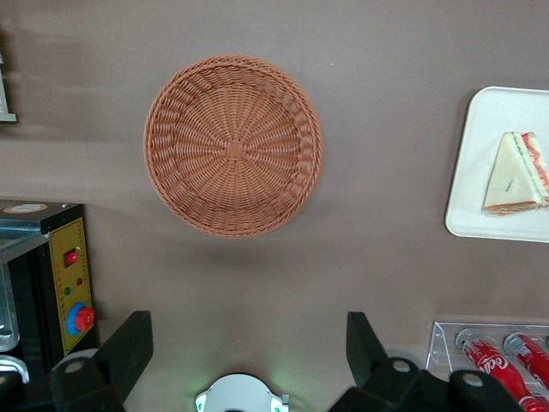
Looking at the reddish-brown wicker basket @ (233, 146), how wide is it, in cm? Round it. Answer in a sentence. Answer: The span of the reddish-brown wicker basket @ (233, 146) from edge to edge is 29cm.
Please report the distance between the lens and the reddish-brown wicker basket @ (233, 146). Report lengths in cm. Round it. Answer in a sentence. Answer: The camera sees the reddish-brown wicker basket @ (233, 146) at a depth of 57cm.
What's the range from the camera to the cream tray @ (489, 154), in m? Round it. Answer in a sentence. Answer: The distance between the lens and the cream tray @ (489, 154) is 0.59m.
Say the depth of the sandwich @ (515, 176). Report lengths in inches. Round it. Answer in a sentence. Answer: From where the picture was taken, the sandwich @ (515, 176) is about 22in away.
